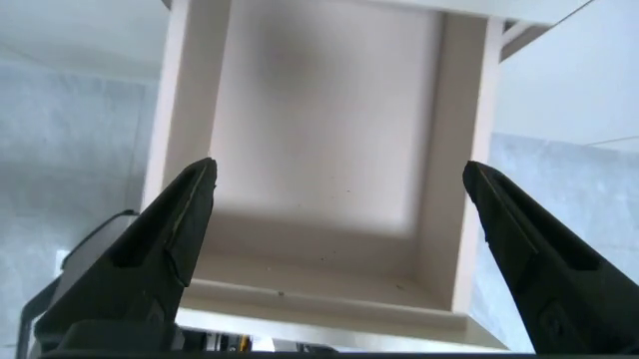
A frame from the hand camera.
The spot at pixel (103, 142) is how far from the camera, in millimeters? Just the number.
831
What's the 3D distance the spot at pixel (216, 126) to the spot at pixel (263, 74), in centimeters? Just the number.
9.8
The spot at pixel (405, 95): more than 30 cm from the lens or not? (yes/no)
yes
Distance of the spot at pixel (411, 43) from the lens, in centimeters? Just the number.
44.3
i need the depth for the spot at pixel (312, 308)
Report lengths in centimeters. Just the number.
31.6
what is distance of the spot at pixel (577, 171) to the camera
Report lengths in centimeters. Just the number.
80.0
